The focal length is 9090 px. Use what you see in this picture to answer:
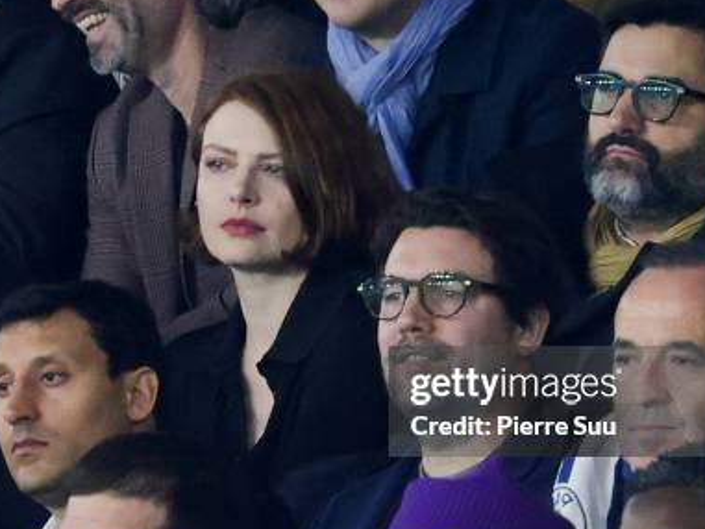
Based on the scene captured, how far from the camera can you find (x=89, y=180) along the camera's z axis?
19575 millimetres

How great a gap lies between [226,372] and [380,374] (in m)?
0.46

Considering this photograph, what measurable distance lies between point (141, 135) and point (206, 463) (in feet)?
6.88

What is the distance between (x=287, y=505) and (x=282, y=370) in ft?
1.11

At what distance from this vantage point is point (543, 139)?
18332mm

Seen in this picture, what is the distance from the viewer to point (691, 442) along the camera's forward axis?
1655 cm

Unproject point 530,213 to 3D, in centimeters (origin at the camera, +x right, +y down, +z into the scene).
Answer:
(34, -10, 1749)

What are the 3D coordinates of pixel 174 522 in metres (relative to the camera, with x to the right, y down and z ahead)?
(-0.34, 0.49, 17.36)

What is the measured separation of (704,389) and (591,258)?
4.06 feet

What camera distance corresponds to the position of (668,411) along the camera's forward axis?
1671 cm

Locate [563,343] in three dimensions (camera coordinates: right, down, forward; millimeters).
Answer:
(400, 149, 17238)

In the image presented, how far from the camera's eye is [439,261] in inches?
680

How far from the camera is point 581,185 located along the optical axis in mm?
17957

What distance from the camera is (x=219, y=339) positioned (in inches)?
726

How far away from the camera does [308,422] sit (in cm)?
1784

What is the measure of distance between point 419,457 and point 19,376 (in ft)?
4.33

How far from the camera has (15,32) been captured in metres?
20.2

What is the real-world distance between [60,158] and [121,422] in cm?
164
